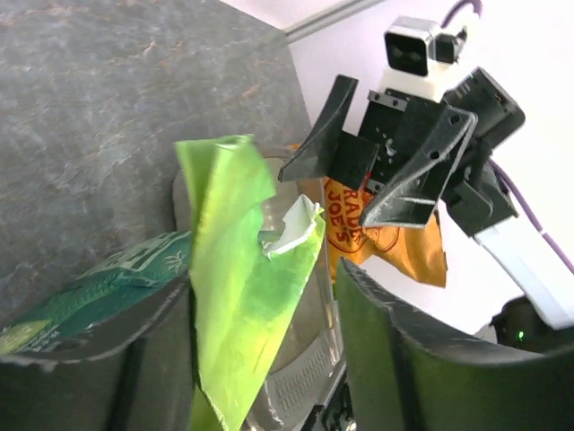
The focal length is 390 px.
- sensor-to-spot at x=314, y=150 distance: 14 inches
- further back: the spot at x=256, y=36 or the spot at x=176, y=164: the spot at x=256, y=36
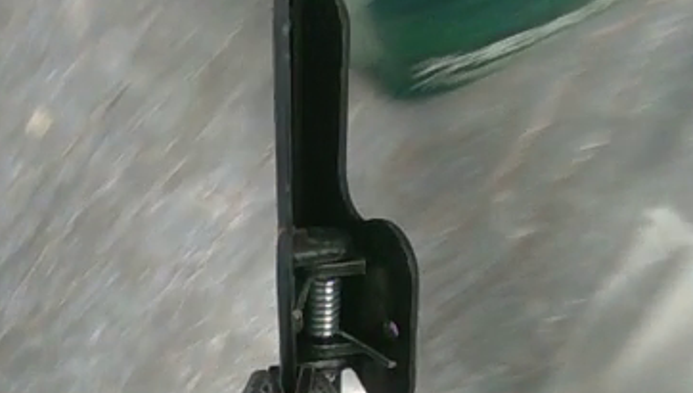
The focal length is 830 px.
- sensor-to-spot at x=58, y=311 distance: 13 inches
- further back: the spot at x=263, y=267 or the spot at x=312, y=372: the spot at x=263, y=267
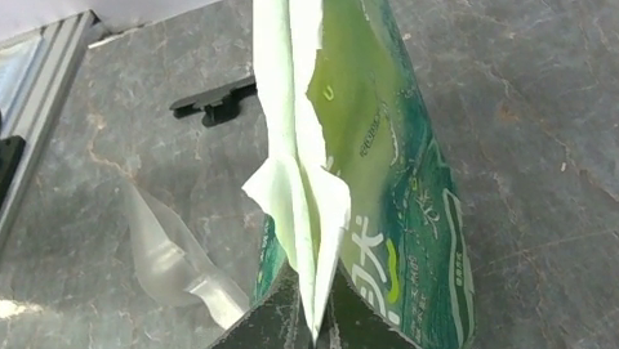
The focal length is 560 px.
- sensor-to-spot at x=580, y=43 distance: 16 inches
- further back: the spot at x=38, y=125 or the spot at x=67, y=204: the spot at x=38, y=125
